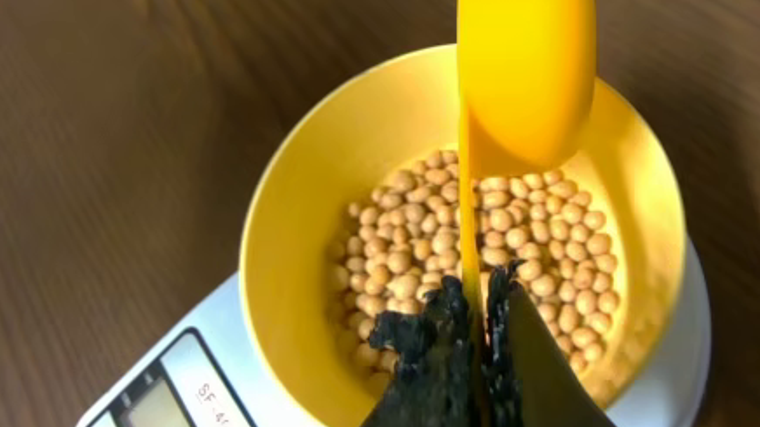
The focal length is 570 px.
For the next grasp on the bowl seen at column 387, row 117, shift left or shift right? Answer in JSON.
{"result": "left"}

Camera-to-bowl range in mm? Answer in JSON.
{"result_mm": 192}

